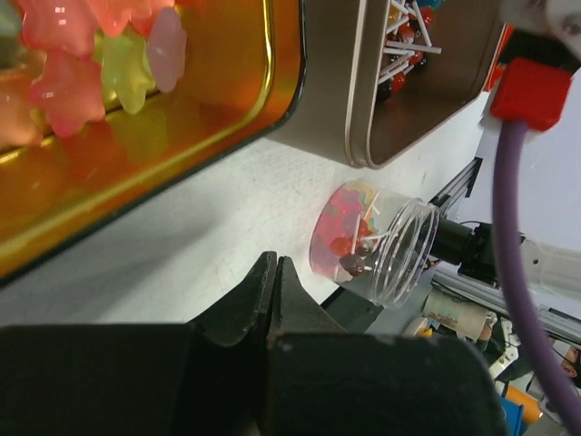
Operator: Let me know the depth of pixel x=382, y=293. In cm, please.
Robot: 25.2
Operator: I need to know: is pixel x=540, y=122 over 6 centimetres from the camera?
Robot: Yes.
Operator: How much further from the lens than pixel x=394, y=34 is pixel x=455, y=173? In cm, please.
Robot: 40.0
Operator: Depth reading at pixel x=438, y=120? In cm, please.
Robot: 20.8
Operator: Could you work out the distance between pixel x=36, y=156 and pixel x=382, y=293? In cm, please.
Robot: 22.0
